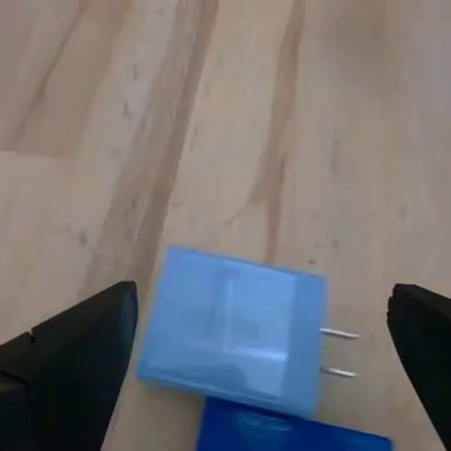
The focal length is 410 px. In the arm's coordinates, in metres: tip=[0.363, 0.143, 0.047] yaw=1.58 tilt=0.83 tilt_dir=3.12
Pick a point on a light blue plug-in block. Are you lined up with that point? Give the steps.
Light blue plug-in block: at (238, 328)
Spot straight below the gripper: (253, 313)
Offset right in the image: about -0.004 m
Offset up in the image: about -0.005 m
Image right, in the arm's axes = (cos(yaw), sin(yaw)) = (cos(1.58), sin(1.58)) = (-0.009, 1.000)
Image up, in the arm's axes = (-sin(yaw), cos(yaw)) = (-1.000, -0.009)
Move = offset right * image right + offset up * image up = -0.004 * (-0.009, 1.000) + (-0.005) * (-1.000, -0.009) = (0.005, -0.004) m
New position = tip + move = (0.363, 0.143) + (0.005, -0.004) = (0.368, 0.139) m
Distance to move = sqrt(0.005^2 + (-0.004)^2) = 0.006 m
Lined up (within 0.02 m)? 0.006 < 0.02, so yes
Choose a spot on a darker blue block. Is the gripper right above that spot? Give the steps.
Darker blue block: at (295, 429)
Spot straight below the gripper: (253, 313)
Offset right in the image: about 0.014 m
Offset up in the image: about -0.032 m
Image right, in the arm's axes = (cos(yaw), sin(yaw)) = (cos(1.58), sin(1.58)) = (-0.009, 1.000)
Image up, in the arm's axes = (-sin(yaw), cos(yaw)) = (-1.000, -0.009)
Move = offset right * image right + offset up * image up = 0.014 * (-0.009, 1.000) + (-0.032) * (-1.000, -0.009) = (0.032, 0.014) m
New position = tip + move = (0.363, 0.143) + (0.032, 0.014) = (0.395, 0.157) m
Distance to move = sqrt(0.032^2 + 0.014^2) = 0.035 m
Lined up (within 0.02 m)? 0.035 >= 0.02, so no
